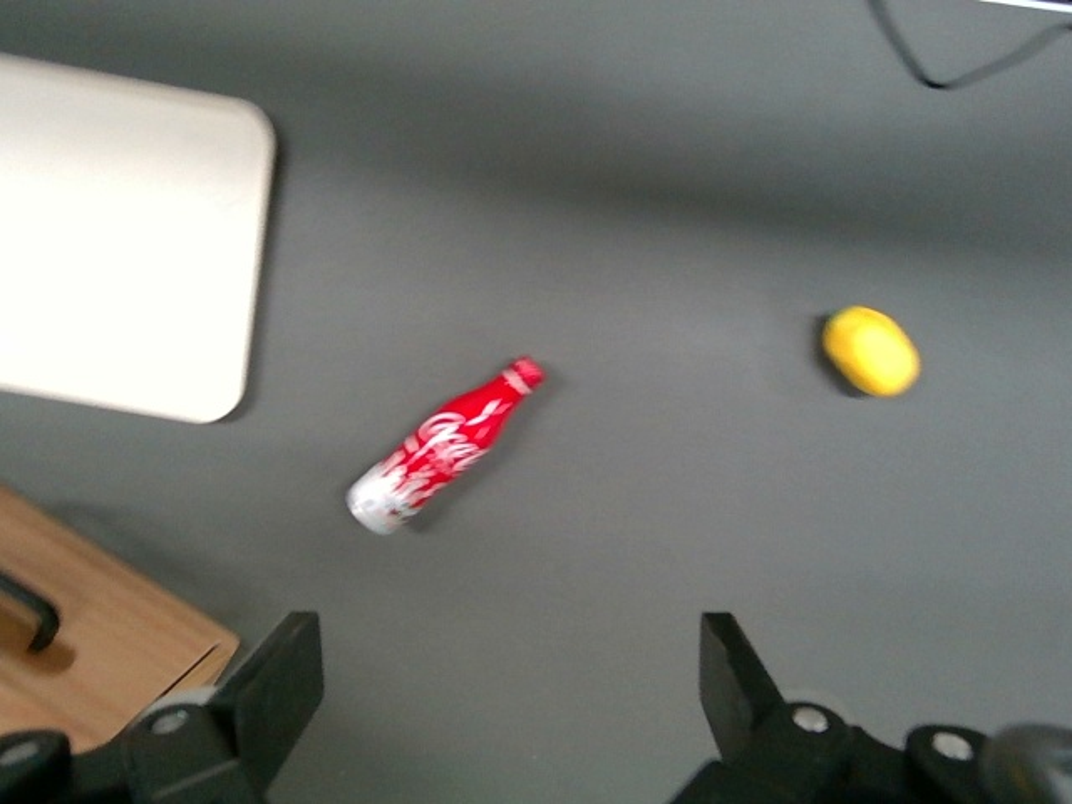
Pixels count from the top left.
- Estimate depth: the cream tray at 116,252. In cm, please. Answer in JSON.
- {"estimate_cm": 54.5}
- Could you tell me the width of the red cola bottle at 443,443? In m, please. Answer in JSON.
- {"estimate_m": 0.052}
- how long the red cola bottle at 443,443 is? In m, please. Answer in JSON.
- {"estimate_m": 0.196}
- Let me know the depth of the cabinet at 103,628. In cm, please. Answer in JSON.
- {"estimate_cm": 50.7}
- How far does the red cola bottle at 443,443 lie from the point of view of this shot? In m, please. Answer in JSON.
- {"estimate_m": 0.525}
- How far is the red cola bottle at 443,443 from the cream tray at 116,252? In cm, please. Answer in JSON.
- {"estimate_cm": 32.6}
